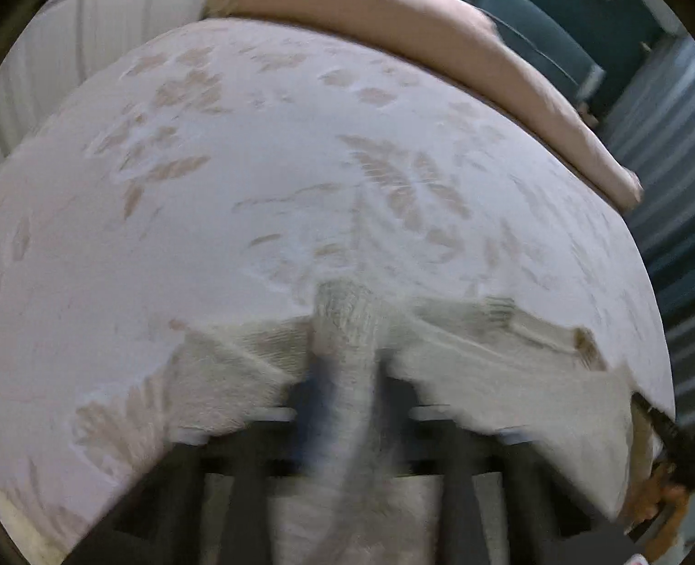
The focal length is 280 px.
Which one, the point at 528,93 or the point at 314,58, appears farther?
the point at 528,93

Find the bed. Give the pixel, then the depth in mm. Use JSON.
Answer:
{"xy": [261, 202], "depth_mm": 181}

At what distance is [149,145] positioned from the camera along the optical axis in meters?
0.168

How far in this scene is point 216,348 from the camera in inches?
5.09

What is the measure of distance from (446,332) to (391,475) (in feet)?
0.328

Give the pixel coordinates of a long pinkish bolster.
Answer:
(444, 33)

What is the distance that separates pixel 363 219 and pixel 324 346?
0.101 meters

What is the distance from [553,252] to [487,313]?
0.664ft

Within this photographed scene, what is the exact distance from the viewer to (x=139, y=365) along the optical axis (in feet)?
0.357

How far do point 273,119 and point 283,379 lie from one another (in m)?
0.228

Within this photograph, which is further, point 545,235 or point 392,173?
point 545,235

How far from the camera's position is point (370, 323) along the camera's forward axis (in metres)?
0.168

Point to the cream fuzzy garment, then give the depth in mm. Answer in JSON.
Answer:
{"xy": [512, 372], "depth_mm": 182}

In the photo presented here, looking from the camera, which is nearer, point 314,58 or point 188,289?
point 188,289

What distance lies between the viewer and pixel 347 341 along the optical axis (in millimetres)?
158

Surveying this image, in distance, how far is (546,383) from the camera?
18.6 centimetres

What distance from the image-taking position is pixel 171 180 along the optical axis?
16.2cm

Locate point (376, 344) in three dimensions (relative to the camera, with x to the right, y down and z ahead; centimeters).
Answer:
(1.7, 3.7, 16.2)

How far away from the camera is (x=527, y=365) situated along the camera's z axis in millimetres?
189

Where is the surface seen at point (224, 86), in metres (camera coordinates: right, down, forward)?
(-0.137, -0.218, 0.234)
